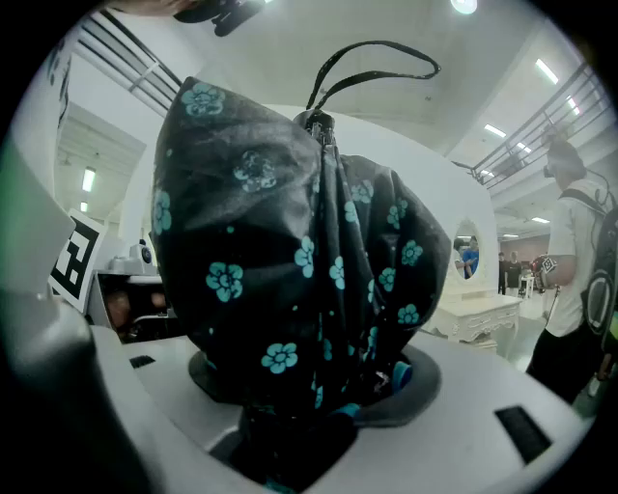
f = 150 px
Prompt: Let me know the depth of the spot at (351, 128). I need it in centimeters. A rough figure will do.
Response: 160 cm

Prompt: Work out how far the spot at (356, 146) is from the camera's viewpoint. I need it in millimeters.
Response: 1562 mm

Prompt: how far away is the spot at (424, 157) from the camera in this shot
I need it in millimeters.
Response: 1406 mm

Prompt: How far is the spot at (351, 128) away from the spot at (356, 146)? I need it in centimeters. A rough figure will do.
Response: 33 cm

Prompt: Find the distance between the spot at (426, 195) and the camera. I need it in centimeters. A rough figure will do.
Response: 137 cm

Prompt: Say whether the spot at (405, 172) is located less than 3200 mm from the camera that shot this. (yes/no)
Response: yes

